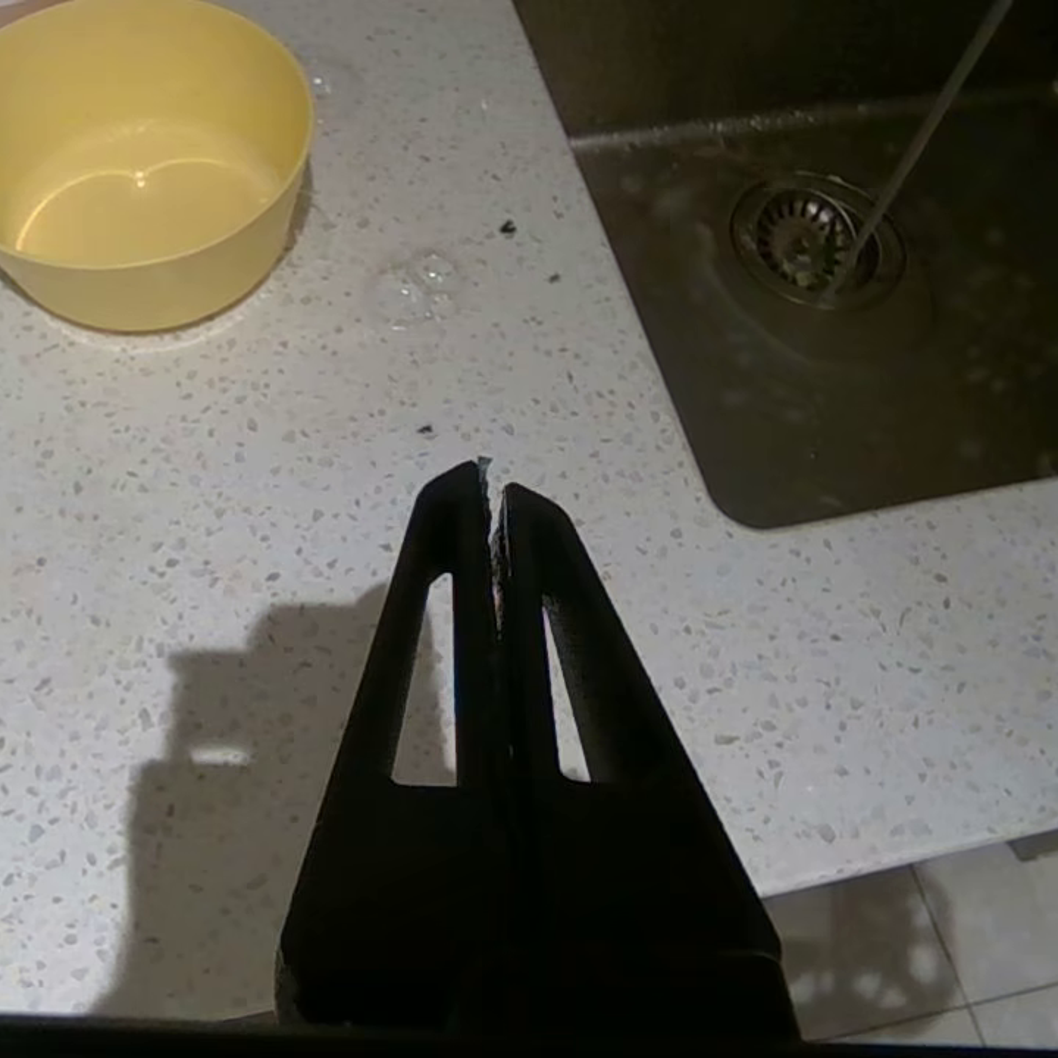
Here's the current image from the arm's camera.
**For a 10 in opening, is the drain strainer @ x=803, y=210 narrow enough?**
Yes

